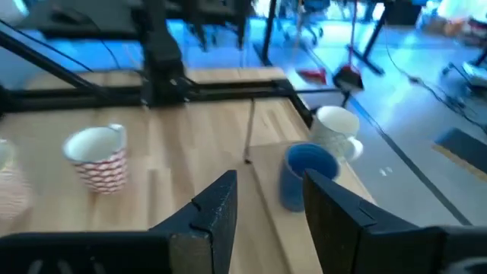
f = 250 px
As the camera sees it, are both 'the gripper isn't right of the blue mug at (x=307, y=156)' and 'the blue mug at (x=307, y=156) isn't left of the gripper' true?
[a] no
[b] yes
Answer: b
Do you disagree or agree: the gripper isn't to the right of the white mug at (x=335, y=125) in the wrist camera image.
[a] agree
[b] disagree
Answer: a
